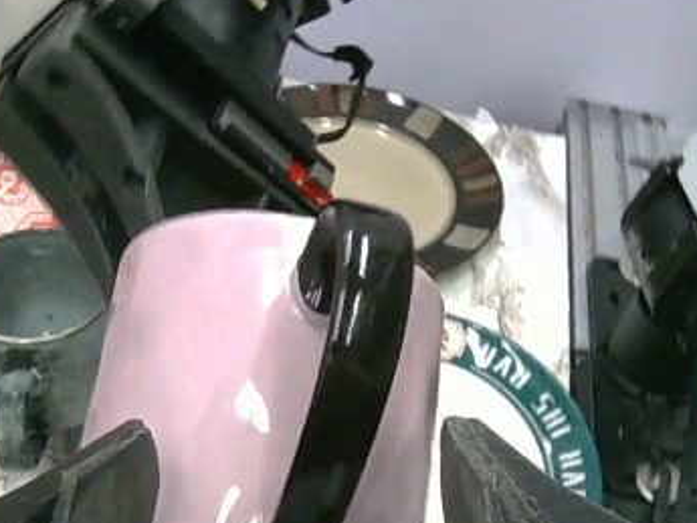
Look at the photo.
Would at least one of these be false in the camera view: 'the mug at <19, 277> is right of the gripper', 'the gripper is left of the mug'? yes
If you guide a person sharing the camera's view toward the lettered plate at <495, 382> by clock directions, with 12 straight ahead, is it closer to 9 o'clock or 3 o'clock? 3 o'clock
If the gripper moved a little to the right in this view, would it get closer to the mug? no
